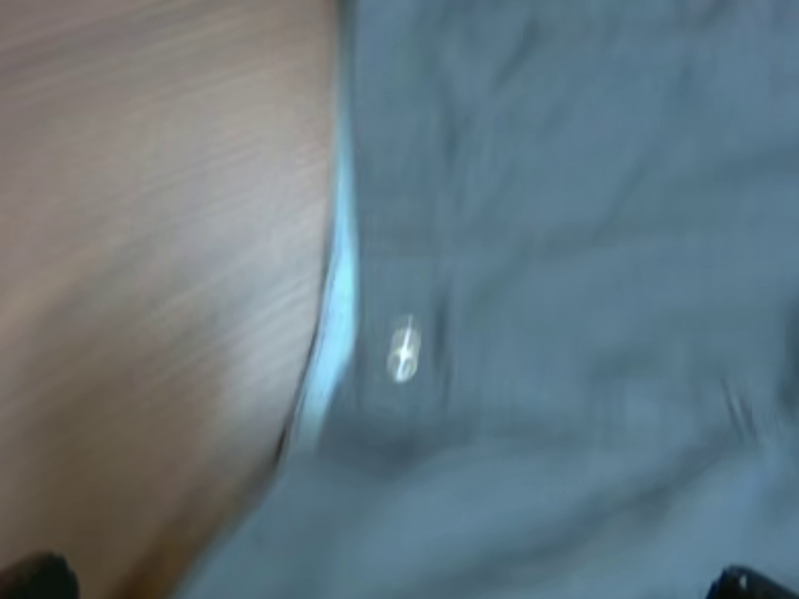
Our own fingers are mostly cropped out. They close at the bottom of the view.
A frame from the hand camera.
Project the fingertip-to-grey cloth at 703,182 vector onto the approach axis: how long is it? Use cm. about 31.7 centimeters
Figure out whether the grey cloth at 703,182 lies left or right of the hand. right
